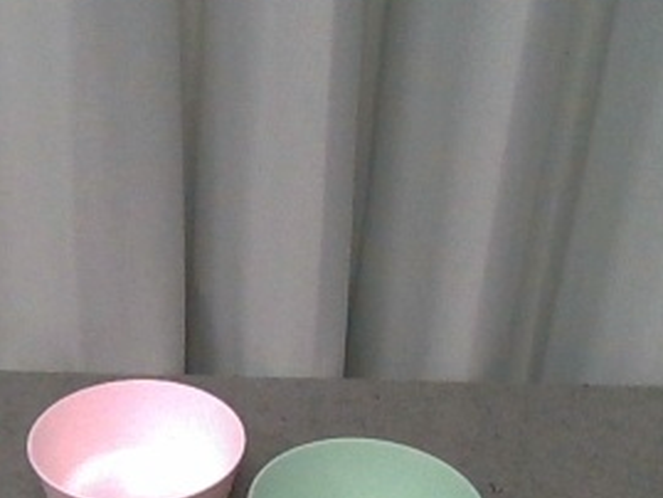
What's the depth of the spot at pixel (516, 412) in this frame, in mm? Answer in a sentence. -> The spot at pixel (516, 412) is at a depth of 670 mm.
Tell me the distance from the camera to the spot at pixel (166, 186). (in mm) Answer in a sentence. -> The spot at pixel (166, 186) appears at a camera distance of 635 mm.
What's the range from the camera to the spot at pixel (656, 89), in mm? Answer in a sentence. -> The spot at pixel (656, 89) is at a depth of 659 mm.
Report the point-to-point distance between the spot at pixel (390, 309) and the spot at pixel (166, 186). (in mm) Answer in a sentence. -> The Euclidean distance from the spot at pixel (390, 309) to the spot at pixel (166, 186) measures 186 mm.
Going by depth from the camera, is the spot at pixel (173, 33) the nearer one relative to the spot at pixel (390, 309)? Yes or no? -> yes
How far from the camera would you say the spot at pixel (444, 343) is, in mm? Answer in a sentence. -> The camera is separated from the spot at pixel (444, 343) by 713 mm.
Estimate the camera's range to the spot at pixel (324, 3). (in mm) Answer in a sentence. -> The range from the camera to the spot at pixel (324, 3) is 587 mm.
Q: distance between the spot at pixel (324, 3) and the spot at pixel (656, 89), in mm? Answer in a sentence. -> The distance of the spot at pixel (324, 3) from the spot at pixel (656, 89) is about 222 mm.
